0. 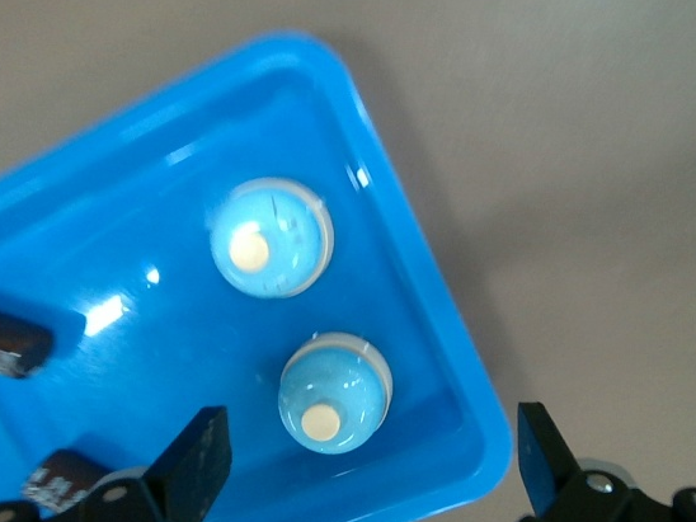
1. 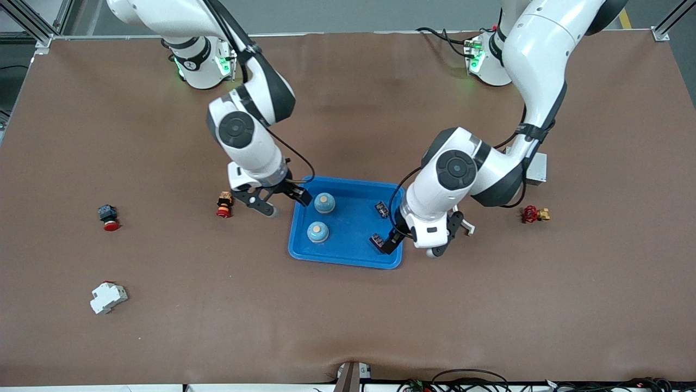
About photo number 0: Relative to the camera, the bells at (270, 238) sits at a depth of 0.243 m.
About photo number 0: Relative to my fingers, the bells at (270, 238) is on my left.
